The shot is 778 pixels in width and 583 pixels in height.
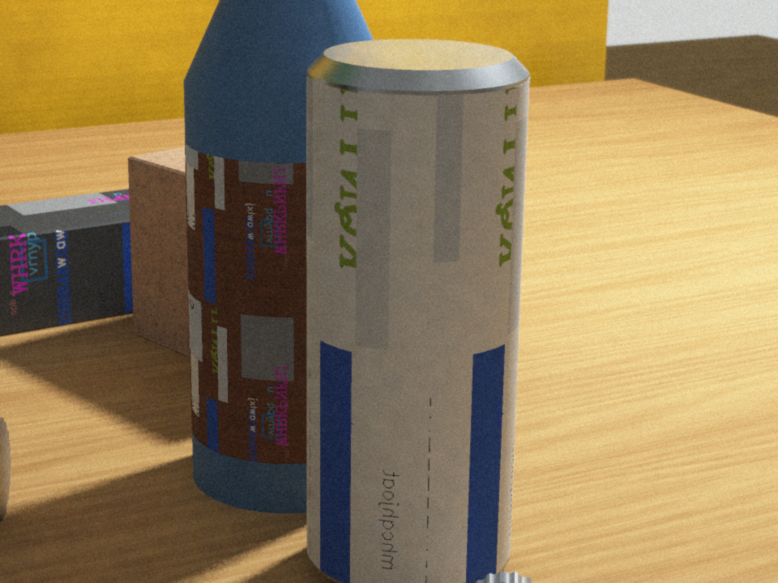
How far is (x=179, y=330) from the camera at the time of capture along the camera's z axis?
1.876ft

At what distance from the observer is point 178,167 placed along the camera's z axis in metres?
0.56

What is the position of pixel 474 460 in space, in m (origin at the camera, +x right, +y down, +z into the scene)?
(0.021, 0.041, 0.393)

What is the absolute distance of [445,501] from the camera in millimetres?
392

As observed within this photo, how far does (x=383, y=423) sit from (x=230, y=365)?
0.237 feet

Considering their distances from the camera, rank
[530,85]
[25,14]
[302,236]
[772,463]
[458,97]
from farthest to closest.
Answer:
[530,85] > [25,14] > [772,463] > [302,236] > [458,97]

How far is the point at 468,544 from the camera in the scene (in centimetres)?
39.9

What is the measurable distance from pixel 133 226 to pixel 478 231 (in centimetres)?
23.4

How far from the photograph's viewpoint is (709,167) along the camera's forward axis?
86.7 cm

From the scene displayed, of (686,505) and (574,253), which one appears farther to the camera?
(574,253)

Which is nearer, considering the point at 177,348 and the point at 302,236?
the point at 302,236

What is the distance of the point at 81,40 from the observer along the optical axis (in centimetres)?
97.9

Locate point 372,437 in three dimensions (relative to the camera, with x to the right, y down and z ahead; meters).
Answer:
(-0.004, 0.035, 0.387)

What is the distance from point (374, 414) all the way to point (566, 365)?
0.20m

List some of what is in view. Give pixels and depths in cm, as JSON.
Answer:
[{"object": "can", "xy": [412, 308], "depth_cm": 37.6}]

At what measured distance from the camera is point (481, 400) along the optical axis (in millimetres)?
389

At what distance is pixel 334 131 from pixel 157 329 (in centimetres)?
22.7

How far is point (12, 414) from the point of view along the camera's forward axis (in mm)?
520
